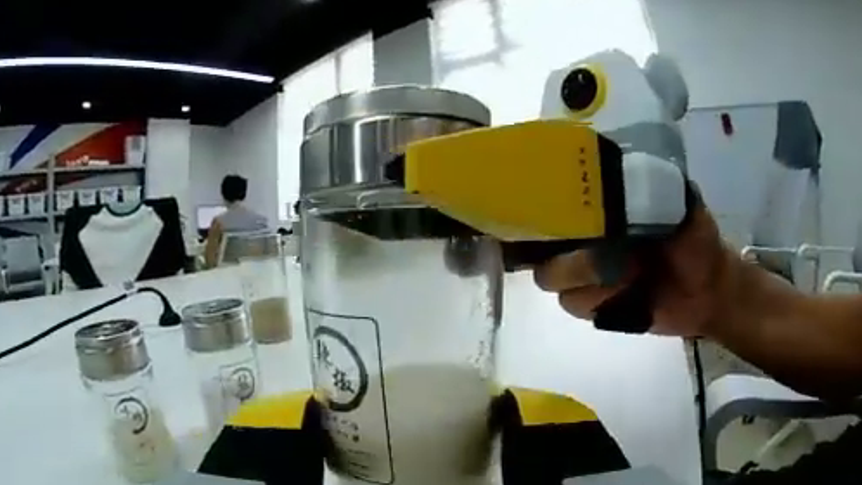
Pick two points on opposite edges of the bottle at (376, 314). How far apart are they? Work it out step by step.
Real size ≈ 4.8 cm
Edge pixels: (305, 314), (495, 314)
Apparent size = 495 - 305 = 190 px
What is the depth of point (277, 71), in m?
4.035
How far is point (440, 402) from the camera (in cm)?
8.1
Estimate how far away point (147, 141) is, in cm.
381.7
